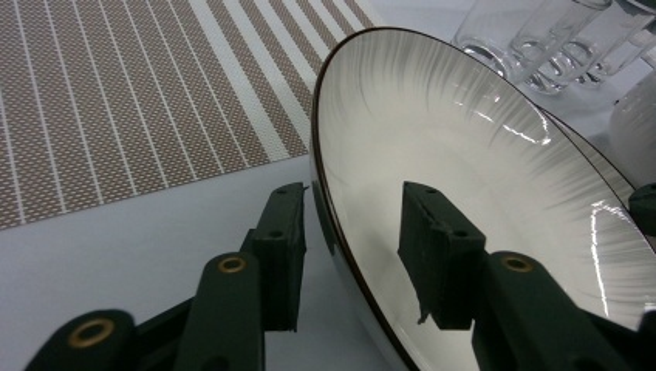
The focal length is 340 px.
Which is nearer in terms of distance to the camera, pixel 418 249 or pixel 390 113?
pixel 418 249

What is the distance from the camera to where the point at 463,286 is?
0.245 ft

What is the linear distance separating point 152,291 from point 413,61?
0.562ft

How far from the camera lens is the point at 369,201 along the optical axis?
161 mm

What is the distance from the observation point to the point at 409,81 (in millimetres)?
188

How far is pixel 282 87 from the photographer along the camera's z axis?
0.205 meters

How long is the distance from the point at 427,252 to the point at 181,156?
0.413 feet

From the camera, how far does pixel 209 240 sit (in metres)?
0.145

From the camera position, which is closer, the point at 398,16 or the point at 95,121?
the point at 95,121

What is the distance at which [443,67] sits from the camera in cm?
19.7

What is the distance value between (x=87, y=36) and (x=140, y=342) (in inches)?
7.47

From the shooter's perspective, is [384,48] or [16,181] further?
[384,48]

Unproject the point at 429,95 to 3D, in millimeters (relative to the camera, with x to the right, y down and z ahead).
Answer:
(60, -54, 197)

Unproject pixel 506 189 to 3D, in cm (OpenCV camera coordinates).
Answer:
(11.1, 0.2, 20.7)

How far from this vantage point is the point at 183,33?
203mm

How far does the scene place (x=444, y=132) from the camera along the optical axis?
0.203 meters
